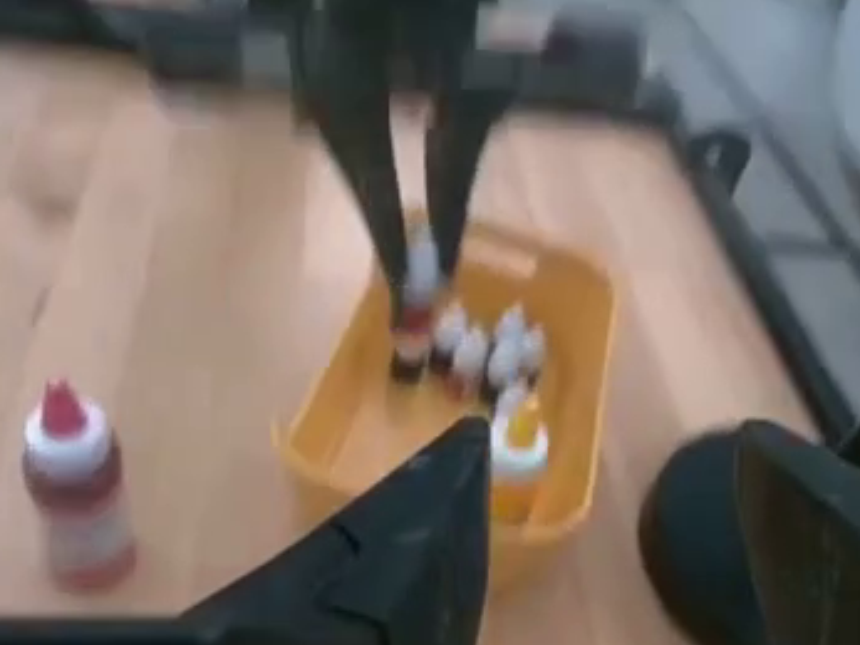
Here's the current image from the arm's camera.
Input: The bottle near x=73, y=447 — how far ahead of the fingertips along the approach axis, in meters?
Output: 0.163 m
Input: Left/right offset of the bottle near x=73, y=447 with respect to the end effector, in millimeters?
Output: 176 mm to the left
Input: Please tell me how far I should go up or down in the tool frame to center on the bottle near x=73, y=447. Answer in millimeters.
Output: 85 mm down
